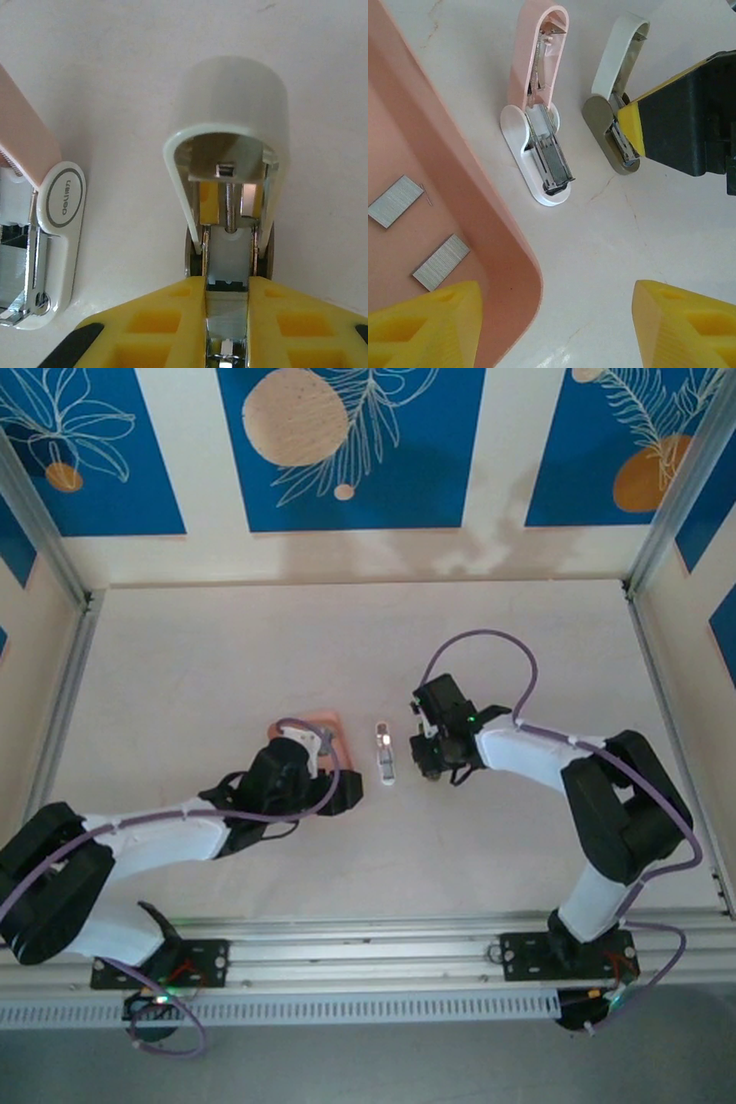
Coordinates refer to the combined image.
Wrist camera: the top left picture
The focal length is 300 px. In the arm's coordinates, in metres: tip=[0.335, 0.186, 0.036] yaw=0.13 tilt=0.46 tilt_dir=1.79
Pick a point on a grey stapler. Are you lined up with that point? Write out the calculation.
Grey stapler: at (229, 115)
Going straight down, the gripper lands at: (228, 291)
Error right in the picture ~ 0.002 m
Error up in the picture ~ 0.045 m
Picture right, in the arm's axes = (cos(yaw), sin(yaw)) = (cos(0.13), sin(0.13)) = (0.992, 0.130)
Picture up, in the arm's axes = (-sin(yaw), cos(yaw)) = (-0.130, 0.992)
Move = error right * picture right + error up * picture up = 0.002 * (0.992, 0.130) + 0.045 * (-0.130, 0.992) = (-0.004, 0.045) m
Goal = tip + move = (0.335, 0.186) + (-0.004, 0.045) = (0.331, 0.231) m
Length of the move = sqrt((-0.004)**2 + 0.045**2) = 0.045 m
Lined up (within 0.02 m)? 0.045 >= 0.02, so no
